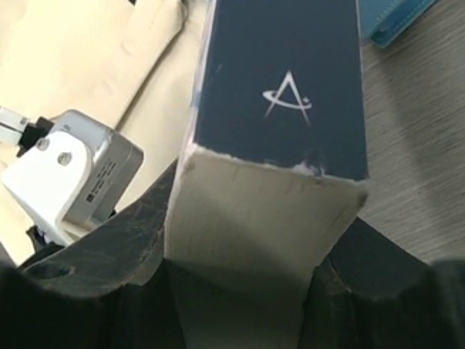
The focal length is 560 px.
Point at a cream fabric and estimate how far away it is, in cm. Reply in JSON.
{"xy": [63, 43], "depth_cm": 47.1}
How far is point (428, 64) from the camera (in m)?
0.335
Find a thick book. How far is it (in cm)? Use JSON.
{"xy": [269, 191], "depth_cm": 7.0}
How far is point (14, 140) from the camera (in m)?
0.247
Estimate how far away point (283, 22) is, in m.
0.081
